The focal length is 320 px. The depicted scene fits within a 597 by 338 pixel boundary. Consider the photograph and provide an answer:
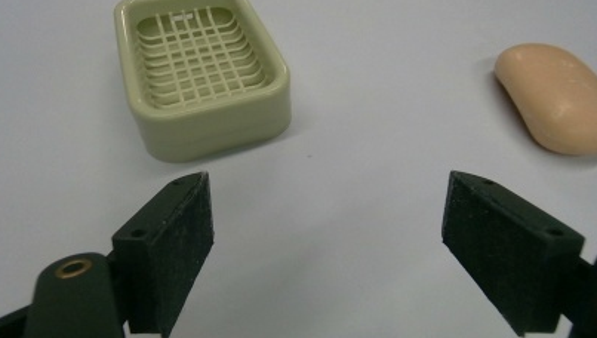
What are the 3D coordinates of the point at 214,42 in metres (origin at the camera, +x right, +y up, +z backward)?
(-0.056, 0.084, -0.213)

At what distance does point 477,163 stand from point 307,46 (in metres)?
0.143

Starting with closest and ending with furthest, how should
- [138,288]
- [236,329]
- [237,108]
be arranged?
[138,288] → [236,329] → [237,108]

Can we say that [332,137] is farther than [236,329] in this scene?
Yes

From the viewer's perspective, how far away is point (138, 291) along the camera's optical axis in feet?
0.217

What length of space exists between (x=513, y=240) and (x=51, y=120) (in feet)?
0.760

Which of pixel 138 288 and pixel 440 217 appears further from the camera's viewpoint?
pixel 440 217

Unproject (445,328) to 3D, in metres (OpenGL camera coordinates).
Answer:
(0.061, -0.067, -0.134)

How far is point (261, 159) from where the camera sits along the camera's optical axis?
0.179 m

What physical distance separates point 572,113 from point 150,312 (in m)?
0.230

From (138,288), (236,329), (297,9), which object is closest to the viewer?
(138,288)

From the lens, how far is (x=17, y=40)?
0.229m

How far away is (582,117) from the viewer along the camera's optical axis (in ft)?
0.601

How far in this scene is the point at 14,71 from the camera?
0.210 metres

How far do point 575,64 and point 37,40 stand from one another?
0.370 metres

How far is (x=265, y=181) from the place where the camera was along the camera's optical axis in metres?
0.171

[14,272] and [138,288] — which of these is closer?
[138,288]

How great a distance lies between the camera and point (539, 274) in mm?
66

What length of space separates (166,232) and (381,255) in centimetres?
10.9

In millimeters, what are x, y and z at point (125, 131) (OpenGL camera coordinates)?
(-101, 22, -186)

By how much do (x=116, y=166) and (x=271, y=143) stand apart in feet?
0.280

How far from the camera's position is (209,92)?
186 millimetres

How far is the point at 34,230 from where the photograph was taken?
0.488ft
